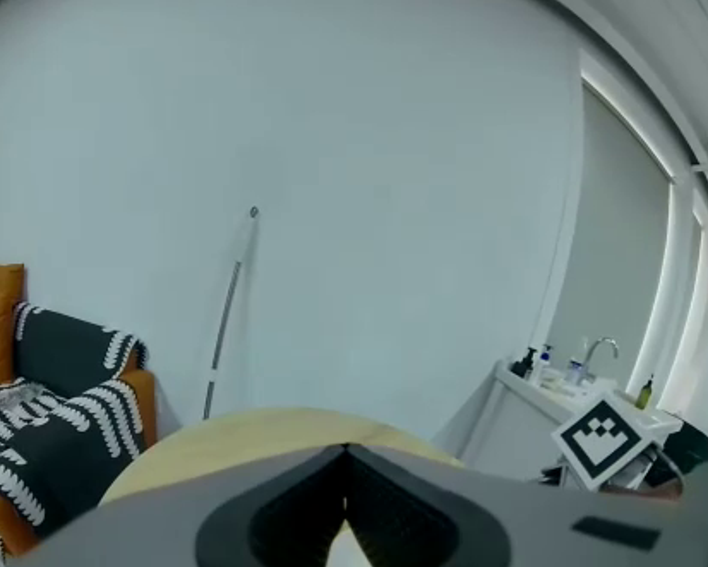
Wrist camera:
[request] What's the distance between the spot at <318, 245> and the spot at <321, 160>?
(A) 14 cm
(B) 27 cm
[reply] (B) 27 cm
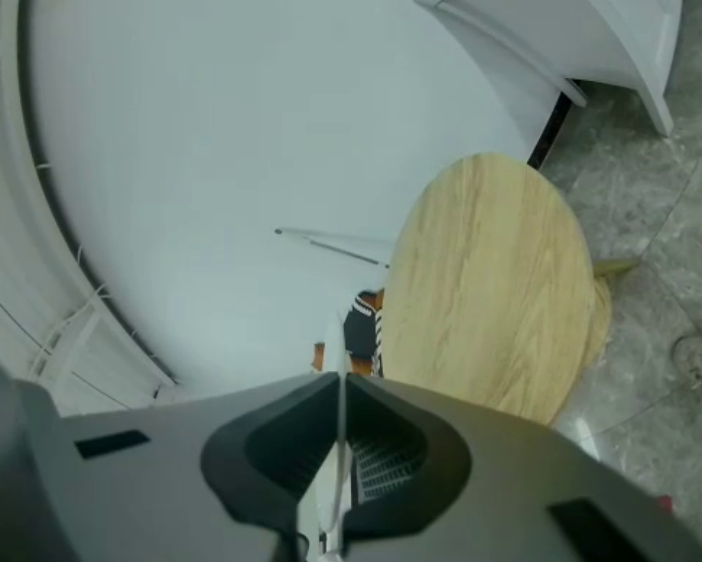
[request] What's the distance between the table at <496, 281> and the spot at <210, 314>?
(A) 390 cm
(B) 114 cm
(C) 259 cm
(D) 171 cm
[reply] (D) 171 cm
